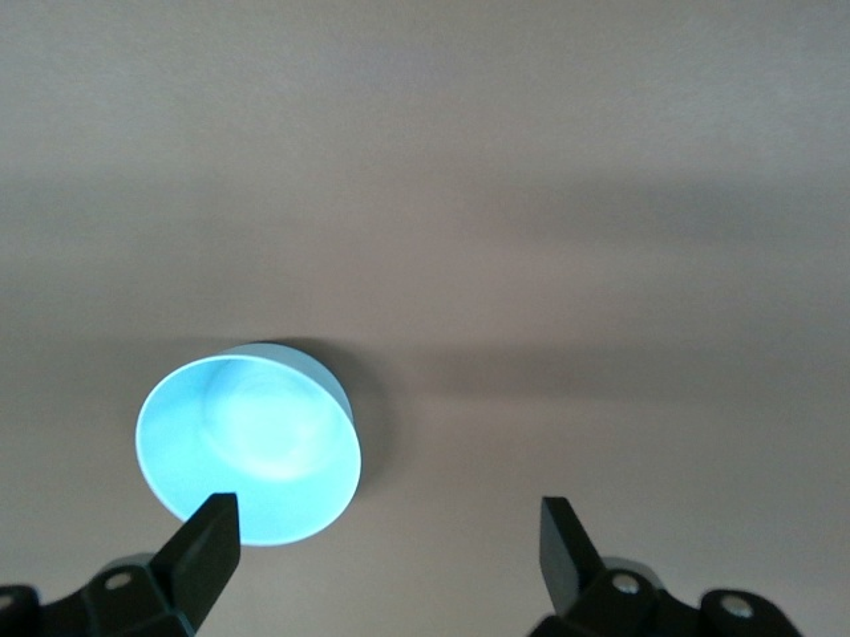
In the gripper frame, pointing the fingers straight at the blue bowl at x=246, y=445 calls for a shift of 101 millimeters left and 36 millimeters down.
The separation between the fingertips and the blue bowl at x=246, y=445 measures 188 millimeters.
